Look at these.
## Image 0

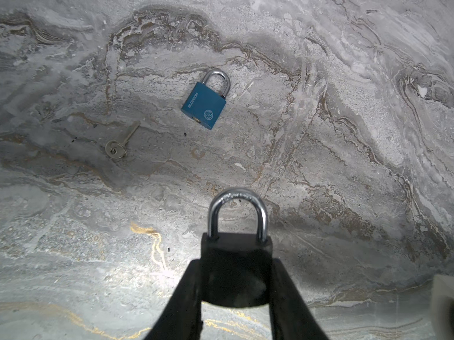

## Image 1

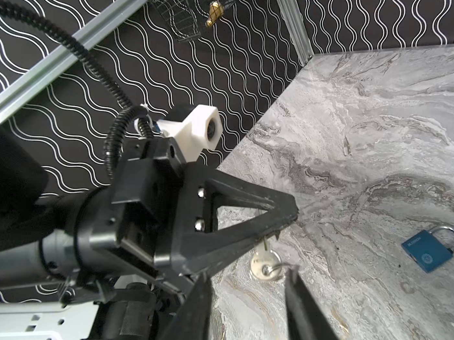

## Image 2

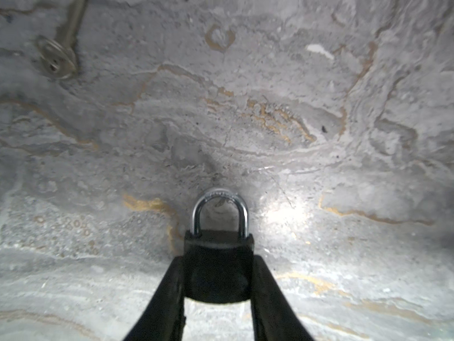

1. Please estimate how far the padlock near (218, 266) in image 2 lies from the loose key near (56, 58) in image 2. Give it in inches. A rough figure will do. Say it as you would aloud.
Five inches
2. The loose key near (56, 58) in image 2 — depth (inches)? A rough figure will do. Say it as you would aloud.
Three inches
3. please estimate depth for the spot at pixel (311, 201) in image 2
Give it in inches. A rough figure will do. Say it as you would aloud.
Four inches
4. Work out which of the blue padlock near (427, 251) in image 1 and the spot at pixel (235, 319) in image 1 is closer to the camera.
The blue padlock near (427, 251) in image 1
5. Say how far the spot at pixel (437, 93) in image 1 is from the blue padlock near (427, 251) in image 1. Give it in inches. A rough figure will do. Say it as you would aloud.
Eleven inches
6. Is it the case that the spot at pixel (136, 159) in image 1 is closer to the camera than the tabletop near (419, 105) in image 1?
Yes
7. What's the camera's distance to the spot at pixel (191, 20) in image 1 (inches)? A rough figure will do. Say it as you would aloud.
Twenty-one inches
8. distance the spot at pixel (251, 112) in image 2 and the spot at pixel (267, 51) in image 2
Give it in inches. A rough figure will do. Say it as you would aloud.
One inch
